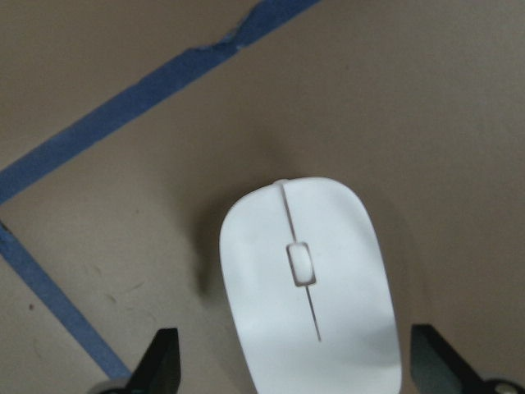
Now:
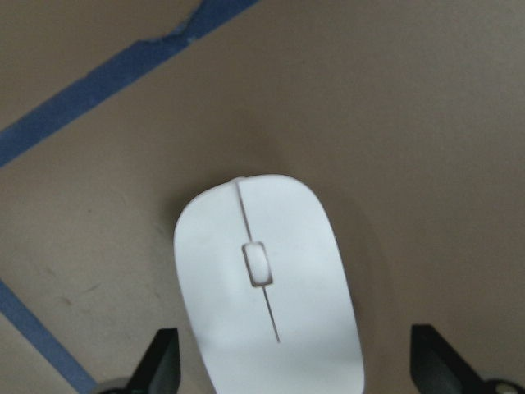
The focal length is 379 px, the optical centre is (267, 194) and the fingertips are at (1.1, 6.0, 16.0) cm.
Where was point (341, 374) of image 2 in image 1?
[379, 373]
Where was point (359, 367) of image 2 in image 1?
[397, 366]
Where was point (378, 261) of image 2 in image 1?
[415, 262]
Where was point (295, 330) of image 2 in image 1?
[336, 330]
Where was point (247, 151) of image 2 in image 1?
[290, 154]
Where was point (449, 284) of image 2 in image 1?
[486, 286]
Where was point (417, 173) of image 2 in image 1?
[456, 176]
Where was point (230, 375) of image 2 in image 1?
[271, 372]
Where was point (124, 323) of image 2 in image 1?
[165, 321]
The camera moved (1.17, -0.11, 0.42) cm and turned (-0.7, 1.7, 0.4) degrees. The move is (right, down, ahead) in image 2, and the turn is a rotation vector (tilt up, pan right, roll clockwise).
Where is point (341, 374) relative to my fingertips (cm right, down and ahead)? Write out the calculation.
In image 1: (379, 373)
Lens distortion: small
Without the rotation = (379, 373) rotated by (0.7, -1.7, -0.4) degrees = (367, 365)
Parallax in x = 367 - 341 = 26 px
Pixels from centre = 367 - 267 = 100 px
Depth = (focal length * move right - pixels from centre * move ahead) / parallax = (379 * 1.17 - 100 * 0.42) / 26 = (443.43 - 42) / 26 = 401.43 / 26 = 15.4 cm
Right of the camera = (x - centre x) * depth / focal length = (341 - 267) * 15.4 / 379 = 3.0 cm
Down from the camera = (y - centre y) * depth / focal length = (374 - 194) * 15.4 / 379 = 7.3 cm
Offset = (right, down, depth) - fingertips = (3.0, 7.3, 15.4) - (1.1, 6.0, 16.0) = (1.9, 1.3, -0.6) cm
Between the fingers? maybe
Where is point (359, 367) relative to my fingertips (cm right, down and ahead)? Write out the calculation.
In image 1: (397, 366)
Lens distortion: small
Without the rotation = (397, 366) rotated by (0.7, -1.7, -0.4) degrees = (385, 358)
Parallax in x = 385 - 359 = 26 px
Pixels from centre = 385 - 267 = 118 px
Depth = (focal length * move right - pixels from centre * move ahead) / parallax = (379 * 1.17 - 118 * 0.42) / 26 = (443.43 - 49.56) / 26 = 393.87 / 26 = 15.1 cm
Right of the camera = (x - centre x) * depth / focal length = (359 - 267) * 15.1 / 379 = 3.7 cm
Down from the camera = (y - centre y) * depth / focal length = (367 - 194) * 15.1 / 379 = 6.9 cm
Offset = (right, down, depth) - fingertips = (3.7, 6.9, 15.1) - (1.1, 6.0, 16.0) = (2.6, 0.9, -0.9) cm
Between the fingers? maybe
